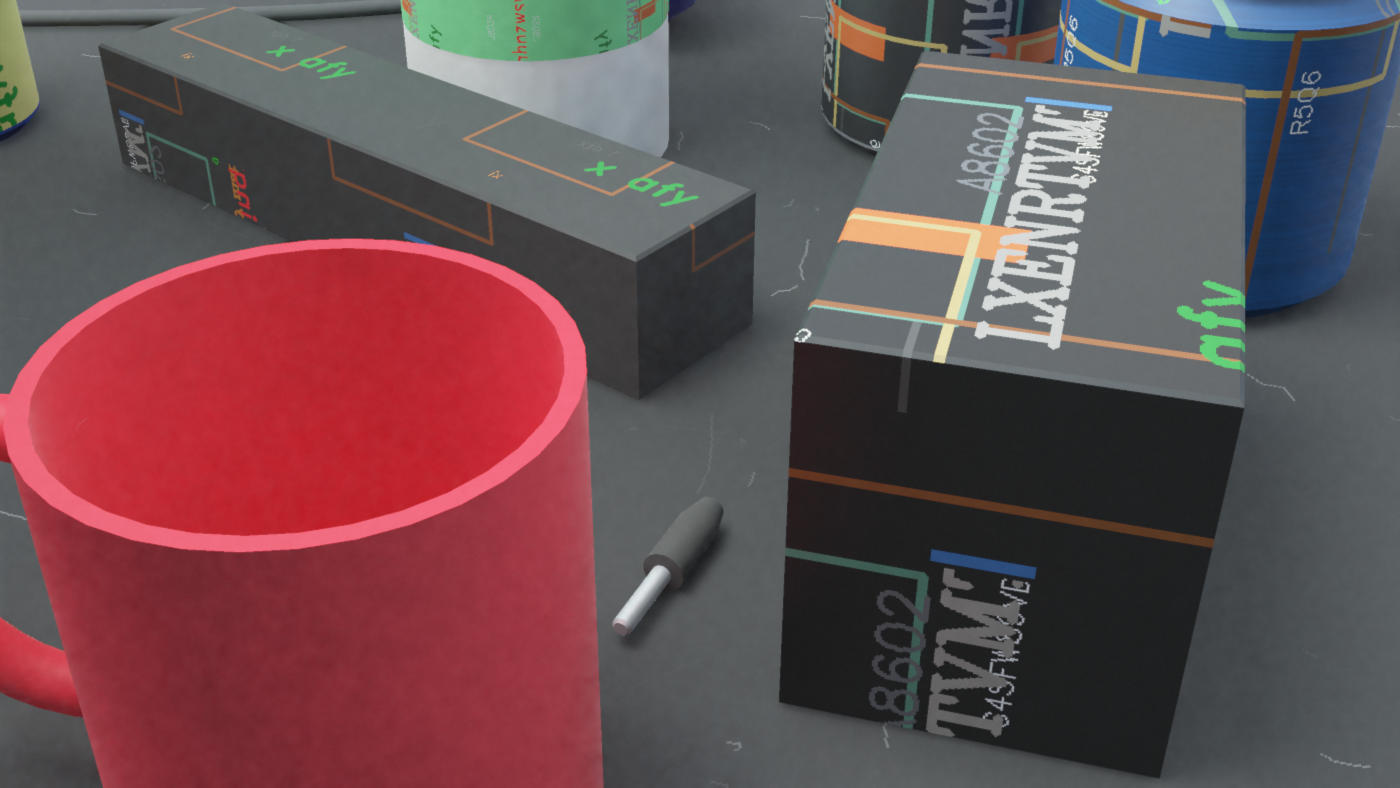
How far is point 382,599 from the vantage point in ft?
0.651

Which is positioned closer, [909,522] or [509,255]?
[909,522]

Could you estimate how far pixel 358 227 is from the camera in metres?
0.412

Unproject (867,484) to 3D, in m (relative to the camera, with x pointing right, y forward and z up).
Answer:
(0.027, 0.259, -0.014)

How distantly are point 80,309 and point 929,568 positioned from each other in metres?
0.243

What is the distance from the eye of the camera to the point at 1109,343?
0.809 ft

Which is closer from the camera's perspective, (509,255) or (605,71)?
(509,255)

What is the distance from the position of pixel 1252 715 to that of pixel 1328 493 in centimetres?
7.4

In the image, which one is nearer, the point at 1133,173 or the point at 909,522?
the point at 909,522

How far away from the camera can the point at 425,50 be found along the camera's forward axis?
1.473 feet

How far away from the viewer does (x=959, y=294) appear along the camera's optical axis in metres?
0.259

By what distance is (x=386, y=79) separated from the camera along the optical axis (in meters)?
0.433

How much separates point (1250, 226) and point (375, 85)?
22.4 centimetres

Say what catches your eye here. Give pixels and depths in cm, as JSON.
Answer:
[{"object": "plug", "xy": [672, 559], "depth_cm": 31.2}]

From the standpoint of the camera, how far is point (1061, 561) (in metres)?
0.257

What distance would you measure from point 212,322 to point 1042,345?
12.7 cm

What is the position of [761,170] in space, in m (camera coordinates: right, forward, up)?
(0.018, 0.473, 0.065)

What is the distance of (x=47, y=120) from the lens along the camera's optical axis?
0.500 metres
